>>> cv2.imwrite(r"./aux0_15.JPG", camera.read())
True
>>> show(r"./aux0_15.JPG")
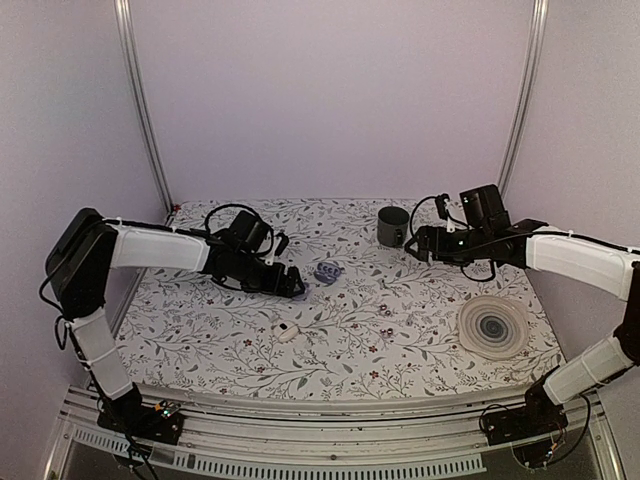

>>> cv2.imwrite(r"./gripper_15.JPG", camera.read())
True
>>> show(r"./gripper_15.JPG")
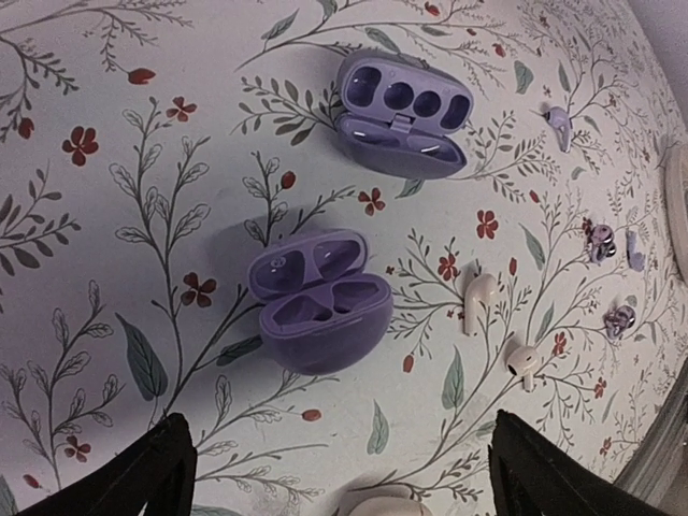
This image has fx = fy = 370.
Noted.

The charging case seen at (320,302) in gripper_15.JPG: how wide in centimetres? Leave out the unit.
4.8
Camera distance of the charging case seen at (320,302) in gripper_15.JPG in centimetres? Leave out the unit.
12.6
